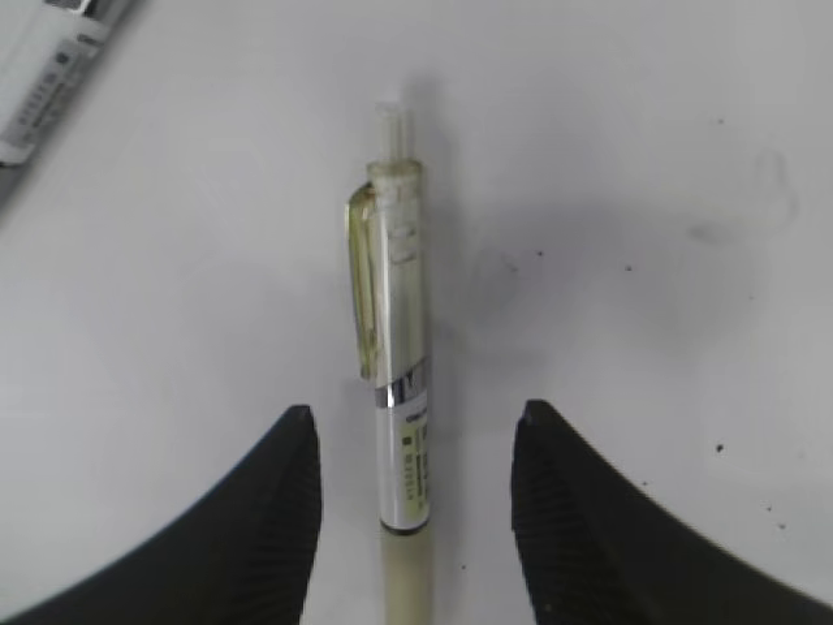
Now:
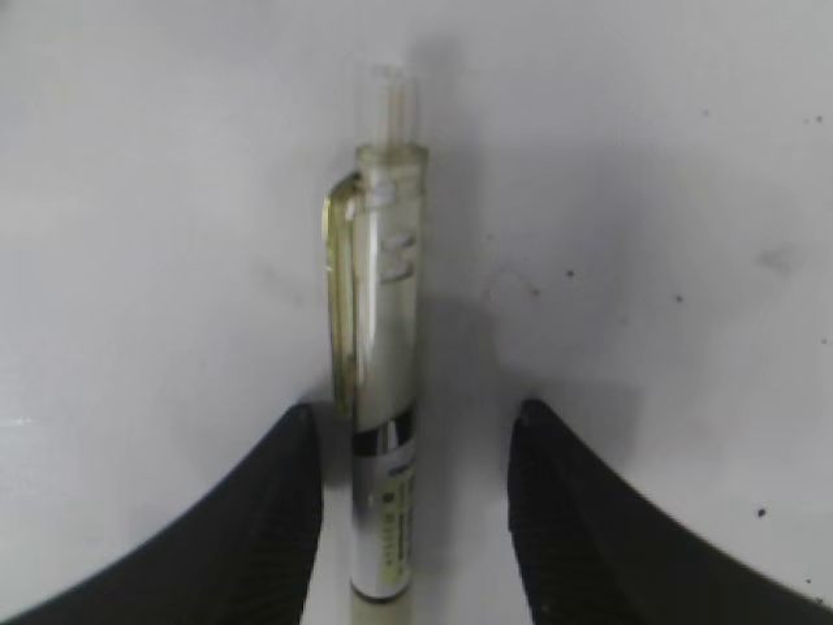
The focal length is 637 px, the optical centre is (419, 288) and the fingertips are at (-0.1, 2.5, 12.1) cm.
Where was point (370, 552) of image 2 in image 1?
[394, 488]
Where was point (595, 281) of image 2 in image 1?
[559, 258]
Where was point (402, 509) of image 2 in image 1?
[419, 451]
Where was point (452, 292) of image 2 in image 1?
[448, 273]
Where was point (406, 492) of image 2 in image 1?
[421, 437]
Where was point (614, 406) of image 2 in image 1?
[581, 356]
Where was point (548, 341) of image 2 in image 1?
[526, 307]
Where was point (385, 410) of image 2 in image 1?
[401, 368]
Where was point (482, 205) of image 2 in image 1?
[466, 203]
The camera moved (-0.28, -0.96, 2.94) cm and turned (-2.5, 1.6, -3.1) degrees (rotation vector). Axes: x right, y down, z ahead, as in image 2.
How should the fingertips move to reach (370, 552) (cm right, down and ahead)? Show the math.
Match in image 1: (394, 488)
Lens distortion: small
With the camera's turn undone = (394, 488) rotated by (2.5, -1.6, 3.1) degrees = (367, 456)
Shift in y = 456 - 552 = -96 px
Pixels from centre = 456 - 288 = 168 px
Depth = (focal length × move down - pixels from centre × move ahead) / shift = (637 × (-0.96) - 168 × 2.94) / (-96) = (-611.52 - 493.92) / (-96) = -1105.44 / (-96) = 11.5 cm
Right of the camera = (x - centre x) × depth / focal length = (370 - 419) × 11.5 / 637 = -0.9 cm
Down from the camera = (y - centre y) × depth / focal length = (552 - 288) × 11.5 / 637 = 4.8 cm
From the fingertips = (right, down, depth) - fingertips = (-0.9, 4.8, 11.5) - (-0.1, 2.5, 12.1) = (-0.8, 2.3, -0.6) cm
Between the fingers? no
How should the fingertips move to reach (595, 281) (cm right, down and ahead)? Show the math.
Match in image 1: (559, 258)
Lens distortion: small
With the camera's turn undone = (559, 258) rotated by (2.5, -1.6, 3.1) degrees = (543, 237)
Shift in x = 543 - 595 = -52 px
Pixels from centre = 543 - 419 = 124 px
Depth = (focal length × move right - pixels from centre × move ahead) / shift = (637 × (-0.28) - 124 × 2.94) / (-52) = (-178.36 - 364.56) / (-52) = -542.92 / (-52) = 10.4 cm
Right of the camera = (x - centre x) × depth / focal length = (595 - 419) × 10.4 / 637 = 2.9 cm
Down from the camera = (y - centre y) × depth / focal length = (281 - 288) × 10.4 / 637 = -0.1 cm
From the fingertips = (right, down, depth) - fingertips = (2.9, -0.1, 10.4) - (-0.1, 2.5, 12.1) = (3.0, -2.6, -1.7) cm
Between the fingers? no
